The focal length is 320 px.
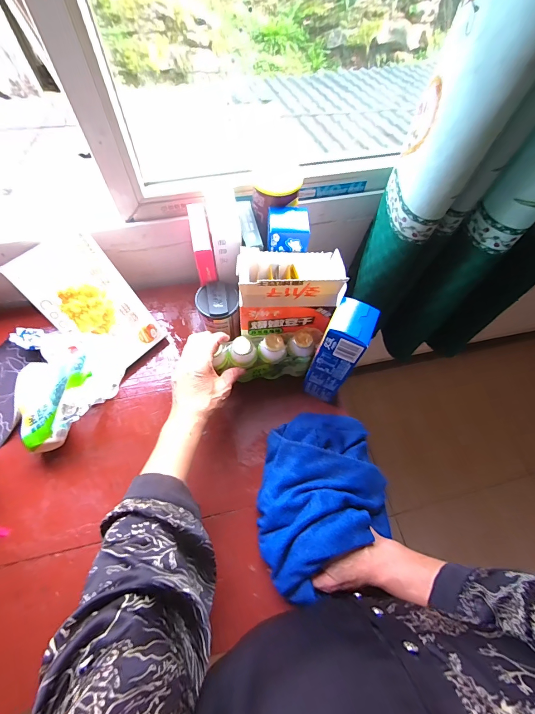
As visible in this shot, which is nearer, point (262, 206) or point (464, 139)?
point (464, 139)

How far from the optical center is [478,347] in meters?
1.793

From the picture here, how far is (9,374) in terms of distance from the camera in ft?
1.701

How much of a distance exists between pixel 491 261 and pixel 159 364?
53.2 cm

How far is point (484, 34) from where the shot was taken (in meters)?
0.284

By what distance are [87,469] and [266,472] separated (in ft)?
0.856

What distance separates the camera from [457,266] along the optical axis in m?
0.507

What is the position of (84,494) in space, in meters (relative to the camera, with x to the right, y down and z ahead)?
(-0.257, 0.193, 0.455)

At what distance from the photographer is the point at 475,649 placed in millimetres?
235

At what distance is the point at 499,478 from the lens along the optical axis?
4.979 feet

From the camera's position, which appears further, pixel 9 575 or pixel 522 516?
pixel 522 516

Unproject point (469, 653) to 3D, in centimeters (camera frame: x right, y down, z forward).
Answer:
(14.5, 21.3, 23.3)

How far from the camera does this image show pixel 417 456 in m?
1.574

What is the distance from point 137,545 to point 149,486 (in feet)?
0.188

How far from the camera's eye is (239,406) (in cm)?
51.8

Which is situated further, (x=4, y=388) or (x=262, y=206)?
(x=4, y=388)

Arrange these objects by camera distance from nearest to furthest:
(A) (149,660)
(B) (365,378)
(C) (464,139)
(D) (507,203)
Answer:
(A) (149,660), (C) (464,139), (D) (507,203), (B) (365,378)

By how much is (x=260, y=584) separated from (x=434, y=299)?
0.538 meters

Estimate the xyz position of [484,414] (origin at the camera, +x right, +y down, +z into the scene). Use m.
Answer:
(1.014, 0.268, 1.517)

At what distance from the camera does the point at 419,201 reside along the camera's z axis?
1.354 ft

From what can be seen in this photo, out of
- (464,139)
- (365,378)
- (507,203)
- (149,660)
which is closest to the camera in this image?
(149,660)

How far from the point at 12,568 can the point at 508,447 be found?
1814 millimetres

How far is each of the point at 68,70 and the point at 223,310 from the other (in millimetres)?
303
